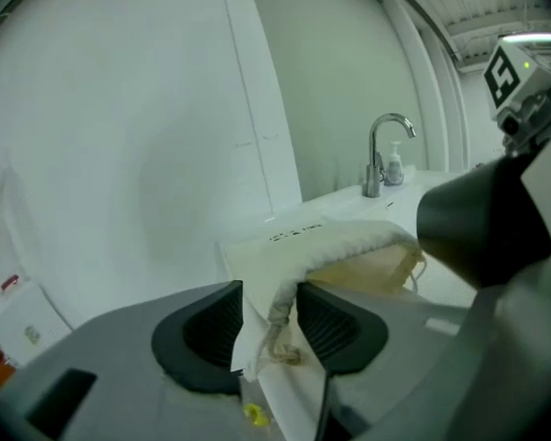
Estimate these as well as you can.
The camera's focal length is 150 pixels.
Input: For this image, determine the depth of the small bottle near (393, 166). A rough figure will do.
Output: 19 in.
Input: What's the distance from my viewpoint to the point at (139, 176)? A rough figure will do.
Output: 11 in.
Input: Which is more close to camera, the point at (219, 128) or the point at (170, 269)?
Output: The point at (219, 128).
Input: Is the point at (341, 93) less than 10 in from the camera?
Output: No.
